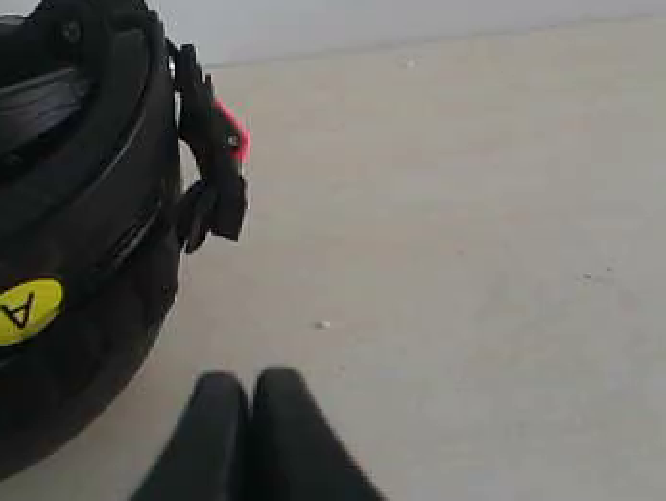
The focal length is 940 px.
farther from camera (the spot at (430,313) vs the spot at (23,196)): The spot at (430,313).
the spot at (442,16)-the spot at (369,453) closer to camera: The spot at (369,453).
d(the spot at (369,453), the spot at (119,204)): 14.9 cm.
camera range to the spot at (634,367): 39.5 cm.
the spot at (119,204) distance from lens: 26.4 cm.
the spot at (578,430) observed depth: 36.8 cm.
